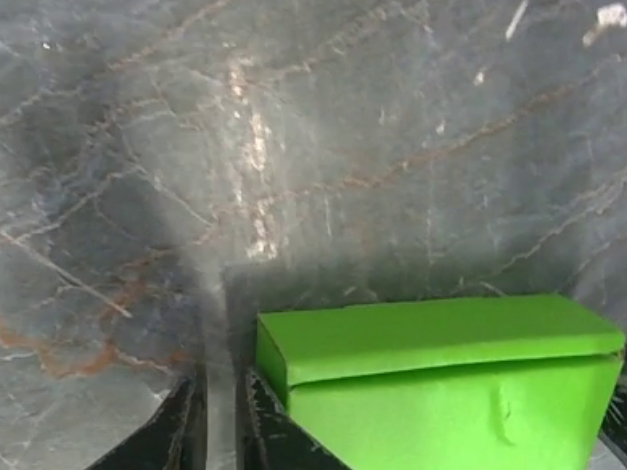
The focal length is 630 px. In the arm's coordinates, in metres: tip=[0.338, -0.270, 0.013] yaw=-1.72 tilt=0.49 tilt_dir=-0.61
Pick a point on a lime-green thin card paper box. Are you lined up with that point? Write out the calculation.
Lime-green thin card paper box: at (463, 398)
Where the gripper would land: (216, 375)
Gap right in the picture ≈ 0.049 m
Gap up in the picture ≈ 0.002 m
Picture right, in the arm's axes = (cos(yaw), sin(yaw)) = (cos(-1.72), sin(-1.72)) = (-0.149, -0.989)
Picture up, in the arm's axes = (-sin(yaw), cos(yaw)) = (0.989, -0.149)
Move = gap right × picture right + gap up × picture up = 0.049 × (-0.149, -0.989) + 0.002 × (0.989, -0.149) = (-0.005, -0.049) m
Target = tip + move = (0.338, -0.270) + (-0.005, -0.049) = (0.333, -0.319) m
Distance to move = √((-0.005)² + (-0.049)²) = 0.049 m
Lined up (within 0.02 m)? 0.049 ≥ 0.02, so no
